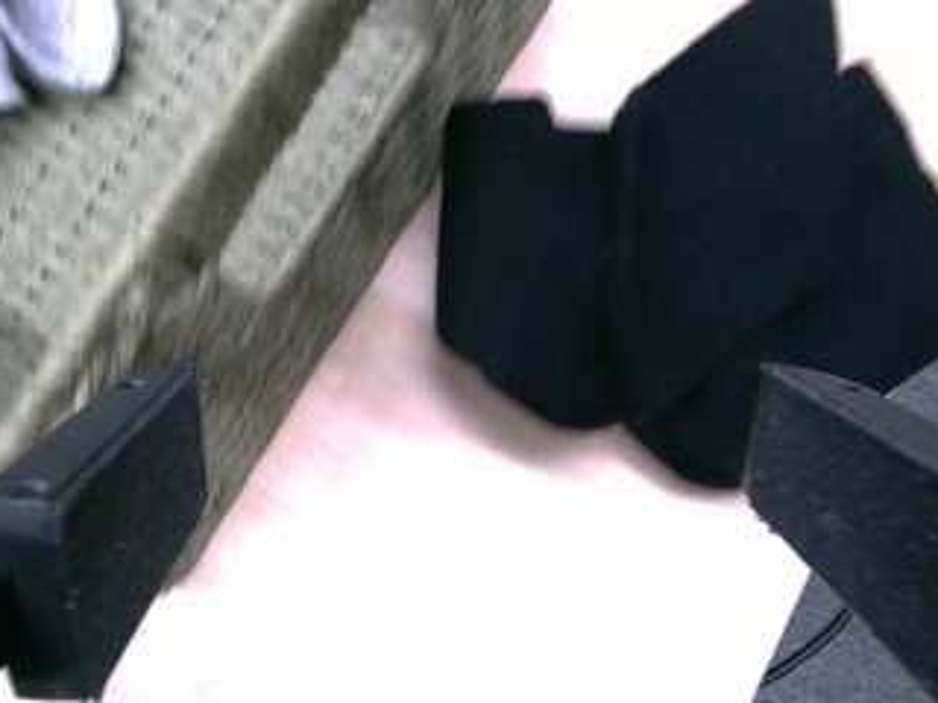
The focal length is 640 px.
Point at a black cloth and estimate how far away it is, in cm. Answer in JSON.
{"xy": [696, 241], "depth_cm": 20.6}
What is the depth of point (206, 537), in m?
0.210
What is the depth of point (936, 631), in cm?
6.3
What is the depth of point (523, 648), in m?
0.198
